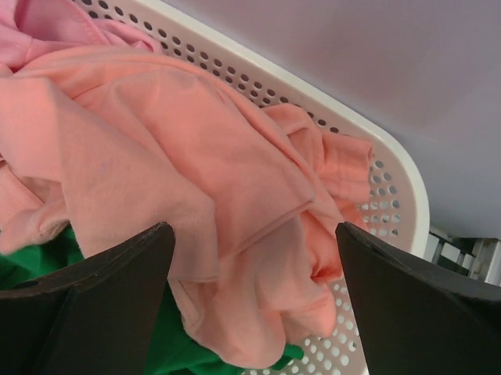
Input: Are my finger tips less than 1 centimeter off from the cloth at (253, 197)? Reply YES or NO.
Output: NO
